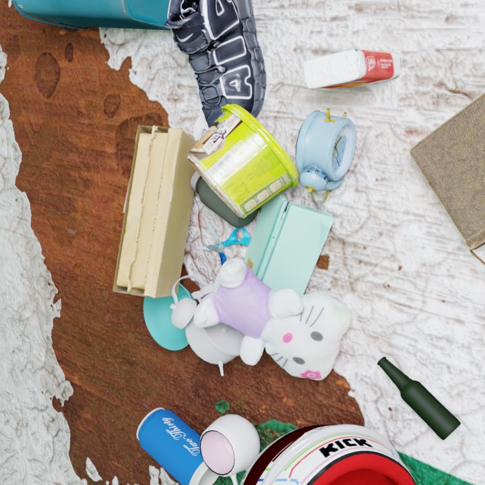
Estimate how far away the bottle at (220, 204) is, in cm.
94.3
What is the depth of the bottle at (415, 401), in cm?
79.5
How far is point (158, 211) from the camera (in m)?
0.901
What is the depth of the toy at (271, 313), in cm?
85.5
